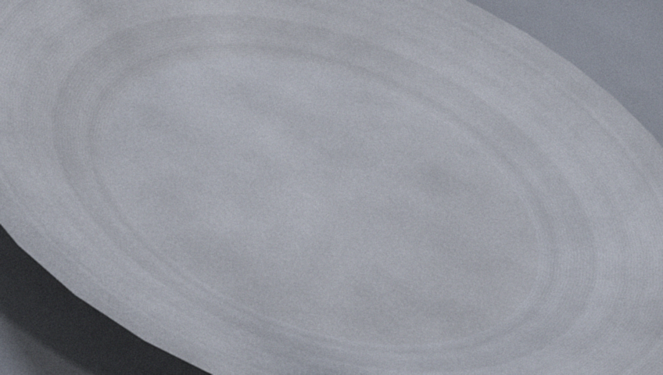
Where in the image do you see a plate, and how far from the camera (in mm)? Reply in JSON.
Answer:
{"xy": [332, 187], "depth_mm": 436}

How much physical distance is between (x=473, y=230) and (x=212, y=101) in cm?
8.2

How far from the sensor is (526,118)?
485 mm

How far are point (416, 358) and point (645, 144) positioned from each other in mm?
130

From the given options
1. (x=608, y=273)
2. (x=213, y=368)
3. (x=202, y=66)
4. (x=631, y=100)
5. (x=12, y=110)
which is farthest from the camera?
(x=631, y=100)

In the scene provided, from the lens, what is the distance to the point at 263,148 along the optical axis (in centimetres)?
44.1

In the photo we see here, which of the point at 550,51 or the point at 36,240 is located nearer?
the point at 36,240

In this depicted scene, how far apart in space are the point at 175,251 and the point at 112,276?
3.4 centimetres

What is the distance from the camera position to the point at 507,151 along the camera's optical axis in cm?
47.5

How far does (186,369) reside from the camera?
0.37 meters

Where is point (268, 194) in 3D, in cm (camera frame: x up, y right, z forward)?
(-0.2, -1.7, 42.4)

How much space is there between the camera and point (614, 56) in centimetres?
56.3

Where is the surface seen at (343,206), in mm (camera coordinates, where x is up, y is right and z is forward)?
(-5, 3, 430)

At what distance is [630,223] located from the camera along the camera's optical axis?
0.45m

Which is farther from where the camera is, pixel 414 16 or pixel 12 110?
pixel 414 16

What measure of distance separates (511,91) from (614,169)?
0.04m

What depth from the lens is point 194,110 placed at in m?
0.45

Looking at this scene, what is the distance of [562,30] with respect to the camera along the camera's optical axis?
22.31 inches
